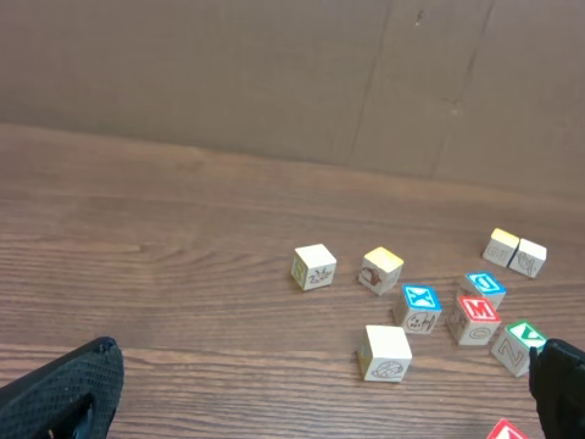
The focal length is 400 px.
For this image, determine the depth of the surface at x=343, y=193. about 21.9 inches
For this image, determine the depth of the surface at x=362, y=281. about 15.3 inches
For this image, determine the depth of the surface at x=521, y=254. about 17.3 inches
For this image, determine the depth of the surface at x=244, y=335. about 12.4 inches
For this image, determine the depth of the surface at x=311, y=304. about 14.1 inches
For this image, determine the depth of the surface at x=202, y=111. about 23.1 inches
